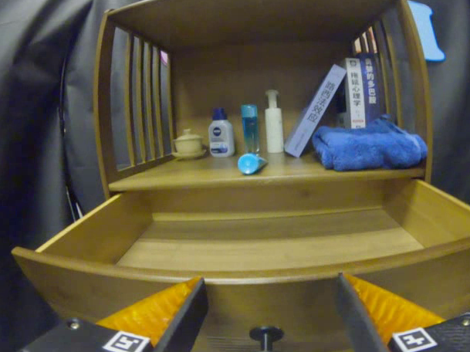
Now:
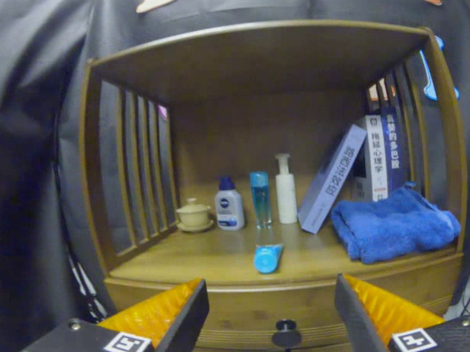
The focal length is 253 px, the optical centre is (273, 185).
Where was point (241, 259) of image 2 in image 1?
[228, 171]
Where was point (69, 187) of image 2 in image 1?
[73, 129]
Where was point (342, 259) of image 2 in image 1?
[319, 171]
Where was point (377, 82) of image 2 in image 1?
[360, 36]
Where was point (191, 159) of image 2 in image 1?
[189, 96]
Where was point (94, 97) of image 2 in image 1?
[108, 40]
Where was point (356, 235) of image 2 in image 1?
[329, 144]
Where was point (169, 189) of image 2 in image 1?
[167, 123]
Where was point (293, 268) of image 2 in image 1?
[275, 175]
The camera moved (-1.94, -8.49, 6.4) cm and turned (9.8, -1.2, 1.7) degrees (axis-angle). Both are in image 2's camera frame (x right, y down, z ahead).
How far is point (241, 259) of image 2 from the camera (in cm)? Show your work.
Same point in image 1: (228, 171)
Lens distortion: too large to triangulate
Depth: about 38.1 cm
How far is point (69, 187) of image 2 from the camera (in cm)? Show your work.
Same point in image 1: (73, 129)
Lens distortion: too large to triangulate
Depth: about 55.4 cm
